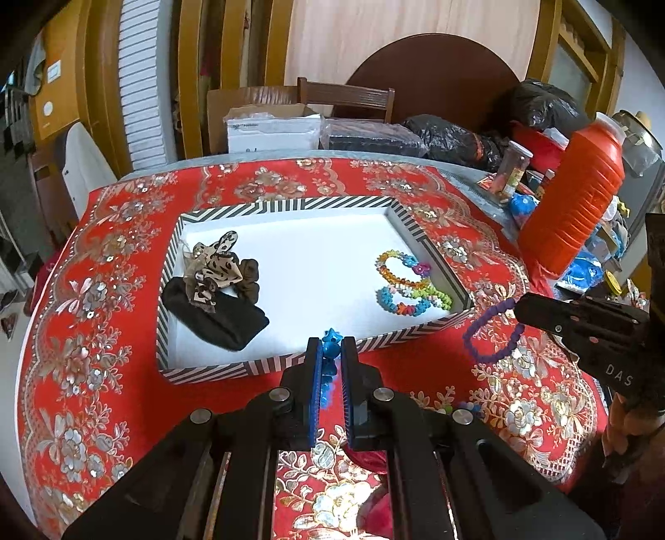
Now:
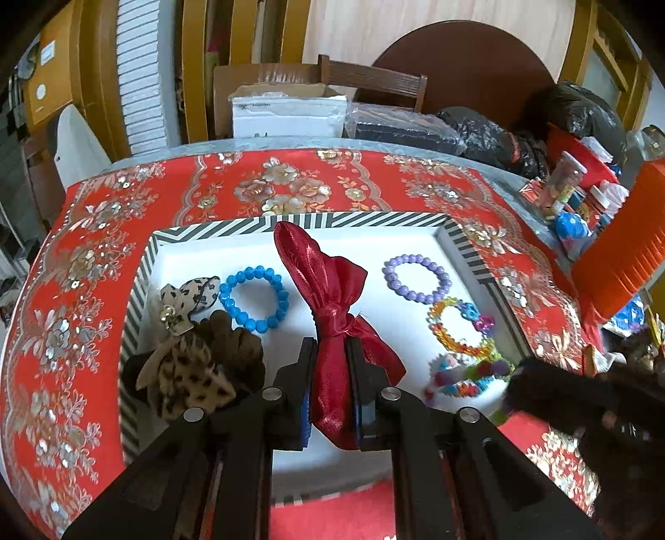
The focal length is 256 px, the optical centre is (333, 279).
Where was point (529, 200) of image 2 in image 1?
[485, 188]
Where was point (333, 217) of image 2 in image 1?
[305, 201]
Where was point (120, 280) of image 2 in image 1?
[152, 251]
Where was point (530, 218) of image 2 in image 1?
[484, 203]
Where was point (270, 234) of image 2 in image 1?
[262, 215]
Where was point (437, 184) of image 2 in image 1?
[394, 180]
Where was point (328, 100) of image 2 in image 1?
[305, 119]
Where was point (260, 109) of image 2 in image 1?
[250, 128]
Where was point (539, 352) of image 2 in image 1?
[479, 294]
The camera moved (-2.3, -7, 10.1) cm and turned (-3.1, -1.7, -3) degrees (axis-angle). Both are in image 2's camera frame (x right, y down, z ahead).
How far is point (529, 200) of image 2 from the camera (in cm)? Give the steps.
In image 1: (485, 188)
Lens distortion: too large to triangulate
Depth by eye ≈ 49.6 cm
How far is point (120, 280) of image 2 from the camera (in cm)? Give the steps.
In image 1: (152, 251)
Lens distortion: too large to triangulate
Depth by eye ≈ 20.3 cm
